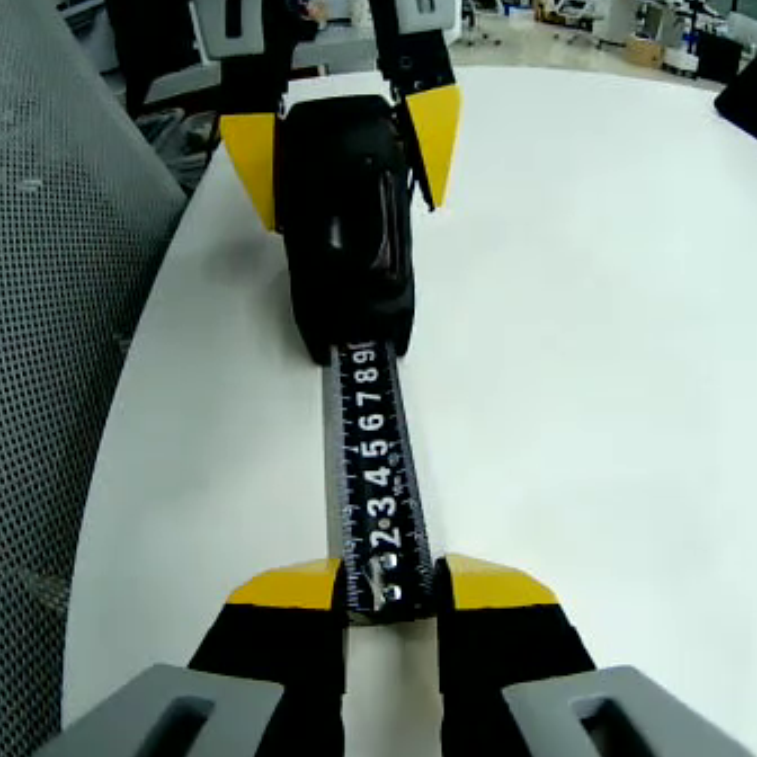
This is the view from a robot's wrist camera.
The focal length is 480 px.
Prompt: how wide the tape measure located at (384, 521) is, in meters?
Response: 0.023 meters

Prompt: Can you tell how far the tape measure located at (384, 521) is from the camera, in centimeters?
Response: 12.4 centimeters

